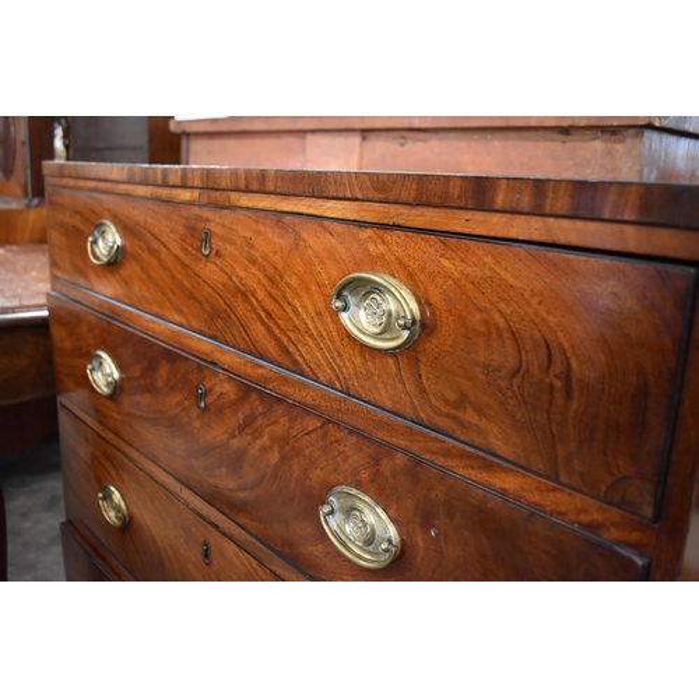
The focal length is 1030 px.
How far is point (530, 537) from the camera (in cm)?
74.1
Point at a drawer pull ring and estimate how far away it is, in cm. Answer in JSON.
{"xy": [376, 311], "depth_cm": 80.3}
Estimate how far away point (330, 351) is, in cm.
86.2
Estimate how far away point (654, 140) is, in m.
1.086
